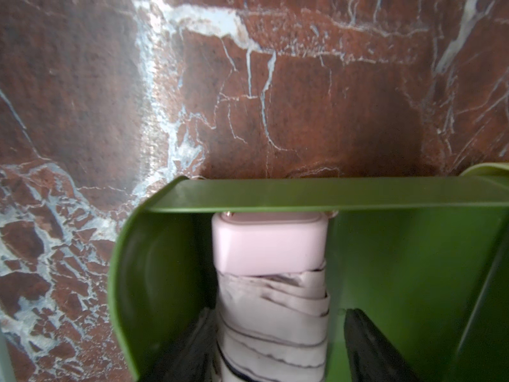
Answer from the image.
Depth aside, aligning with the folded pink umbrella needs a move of 0.4 cm left and 0.6 cm up.
